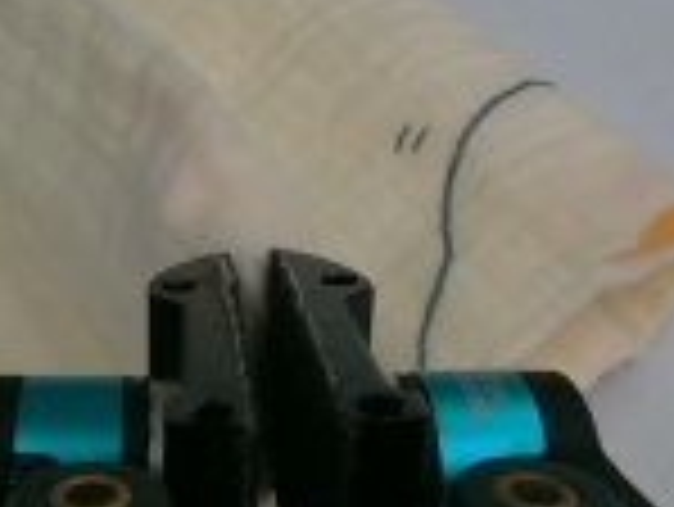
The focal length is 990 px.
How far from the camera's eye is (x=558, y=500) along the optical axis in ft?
0.236

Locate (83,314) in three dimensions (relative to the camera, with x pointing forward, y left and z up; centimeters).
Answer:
(16.0, 4.2, -1.0)

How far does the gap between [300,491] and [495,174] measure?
86mm

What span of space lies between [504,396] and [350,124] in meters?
0.096

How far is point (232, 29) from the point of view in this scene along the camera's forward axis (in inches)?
7.47

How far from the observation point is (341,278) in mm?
102

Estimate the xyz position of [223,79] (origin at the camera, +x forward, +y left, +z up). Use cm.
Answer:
(18.4, 2.2, 3.2)

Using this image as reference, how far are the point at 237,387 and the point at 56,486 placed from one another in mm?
20

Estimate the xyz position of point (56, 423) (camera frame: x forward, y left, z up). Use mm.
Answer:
(80, 24, -14)

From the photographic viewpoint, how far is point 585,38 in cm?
19.6

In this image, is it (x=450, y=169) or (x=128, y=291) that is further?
(x=450, y=169)

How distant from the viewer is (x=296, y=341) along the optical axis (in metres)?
0.095

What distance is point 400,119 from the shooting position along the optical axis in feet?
0.568

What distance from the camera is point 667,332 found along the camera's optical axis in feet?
0.515

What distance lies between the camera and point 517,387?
8.7 cm

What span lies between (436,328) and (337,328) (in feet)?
0.185

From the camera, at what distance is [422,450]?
7.8 centimetres

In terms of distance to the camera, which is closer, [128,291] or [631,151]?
[128,291]

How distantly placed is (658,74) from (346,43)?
0.056 metres
